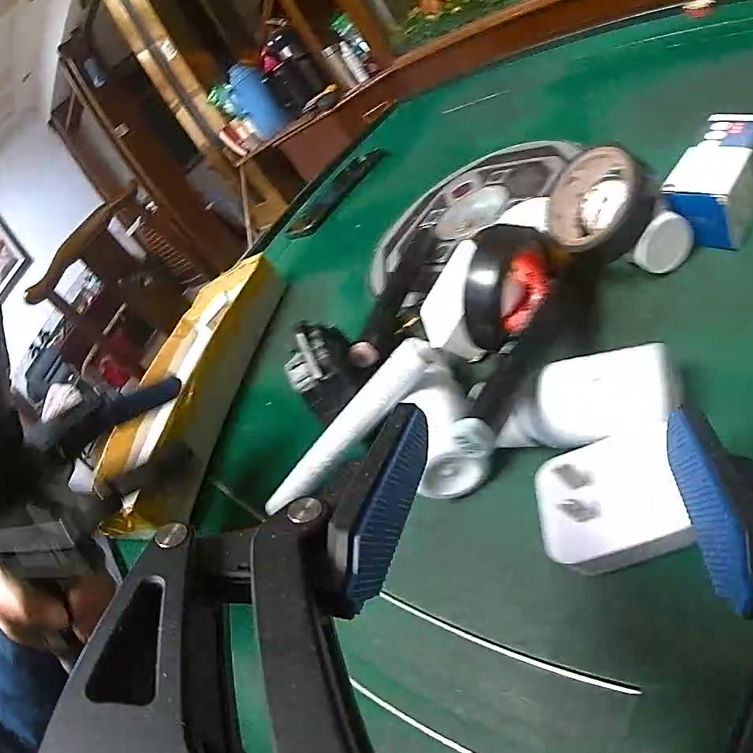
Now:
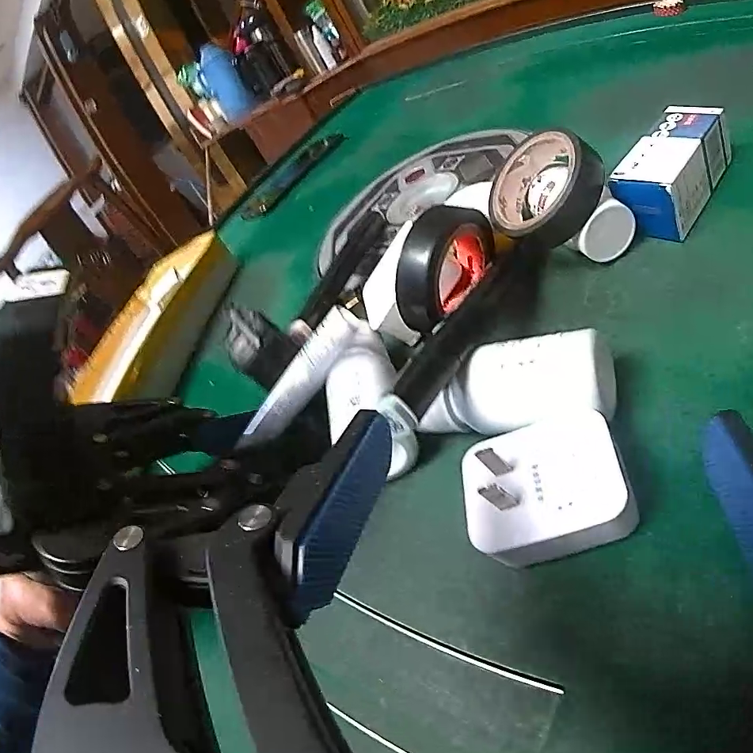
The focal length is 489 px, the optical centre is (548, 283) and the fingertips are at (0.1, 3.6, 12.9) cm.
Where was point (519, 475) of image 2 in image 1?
[595, 488]
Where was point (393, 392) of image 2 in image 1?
[472, 414]
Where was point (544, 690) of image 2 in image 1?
[622, 692]
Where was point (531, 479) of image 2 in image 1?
[605, 491]
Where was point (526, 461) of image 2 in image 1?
[600, 474]
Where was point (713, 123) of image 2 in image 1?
out of view
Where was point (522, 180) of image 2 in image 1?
[577, 196]
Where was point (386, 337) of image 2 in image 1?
[447, 354]
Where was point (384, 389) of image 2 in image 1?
[458, 409]
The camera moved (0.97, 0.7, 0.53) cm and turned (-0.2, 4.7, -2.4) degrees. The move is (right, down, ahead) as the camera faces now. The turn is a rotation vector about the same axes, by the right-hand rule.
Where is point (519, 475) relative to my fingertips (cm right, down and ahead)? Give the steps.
In image 1: (595, 488)
Lens distortion: too large to triangulate
Estimated depth ≈ 14.0 cm
Right of the camera ≈ -0.9 cm
Down from the camera ≈ 5.8 cm
From the fingertips = (right, down, depth) - fingertips = (-0.9, 5.8, 14.0) - (0.1, 3.6, 12.9) = (-1.0, 2.2, 1.1) cm
Between the fingers? no
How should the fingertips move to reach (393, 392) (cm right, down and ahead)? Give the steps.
In image 1: (472, 414)
Lens distortion: too large to triangulate
Estimated depth ≈ 17.8 cm
Right of the camera ≈ -6.0 cm
Down from the camera ≈ 4.2 cm
From the fingertips = (right, down, depth) - fingertips = (-6.0, 4.2, 17.8) - (0.1, 3.6, 12.9) = (-6.1, 0.6, 4.9) cm
Between the fingers? no
